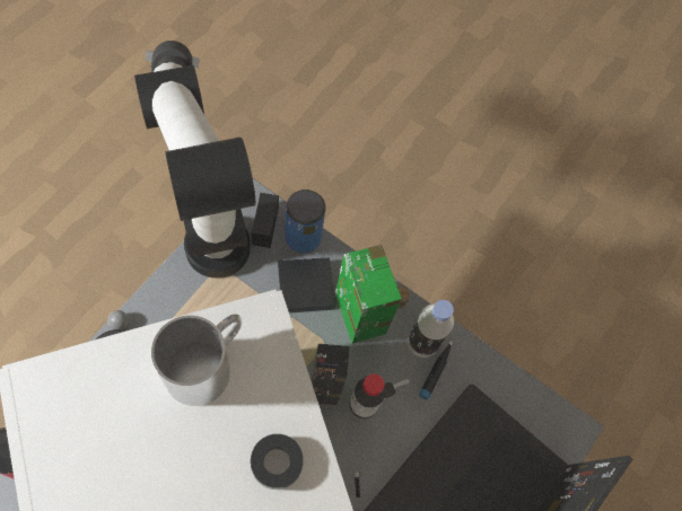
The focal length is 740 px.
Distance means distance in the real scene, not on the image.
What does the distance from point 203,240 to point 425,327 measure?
37.8 centimetres

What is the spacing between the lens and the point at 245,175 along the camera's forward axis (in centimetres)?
88.0

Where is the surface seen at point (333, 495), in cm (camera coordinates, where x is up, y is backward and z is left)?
(-28.6, -88.4, 0.9)

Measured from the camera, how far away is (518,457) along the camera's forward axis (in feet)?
3.935

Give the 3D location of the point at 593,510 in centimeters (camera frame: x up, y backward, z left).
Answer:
(-34.1, -99.8, -33.7)

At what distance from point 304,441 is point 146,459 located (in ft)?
0.624

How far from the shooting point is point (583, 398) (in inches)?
74.45

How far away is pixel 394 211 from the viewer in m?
2.064

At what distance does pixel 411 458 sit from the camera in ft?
3.888

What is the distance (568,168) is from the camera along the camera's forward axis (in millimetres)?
2168

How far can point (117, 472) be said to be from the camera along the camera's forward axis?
874 millimetres

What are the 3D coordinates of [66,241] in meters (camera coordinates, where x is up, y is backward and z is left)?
(0.036, -1.945, 0.726)

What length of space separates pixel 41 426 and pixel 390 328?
0.602 meters

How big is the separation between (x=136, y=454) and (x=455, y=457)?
535 millimetres

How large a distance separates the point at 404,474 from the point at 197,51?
59.98 inches

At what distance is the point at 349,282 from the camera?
3.790 feet

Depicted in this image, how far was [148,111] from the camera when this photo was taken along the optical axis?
1147 mm
